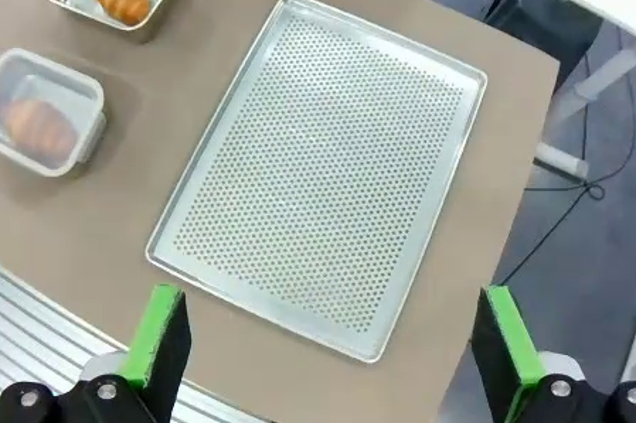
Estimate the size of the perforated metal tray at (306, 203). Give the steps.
True size ≈ 40.8 cm
Edge pixels: (258, 314), (383, 28)
Size in pixels = √((383 − 258)² + (314 − 28)²) = 312 px
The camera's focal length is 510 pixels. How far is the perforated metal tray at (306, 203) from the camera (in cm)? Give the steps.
Depth = focal length × true size / size in pixels = 510 × 40.8 / 312 = 66.7 cm
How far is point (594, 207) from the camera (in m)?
1.57
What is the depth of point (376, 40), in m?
0.69
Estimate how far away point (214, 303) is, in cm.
58.6
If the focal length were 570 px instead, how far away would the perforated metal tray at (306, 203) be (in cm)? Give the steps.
Depth = focal length × true size / size in pixels = 570 × 40.8 / 312 = 74.5 cm
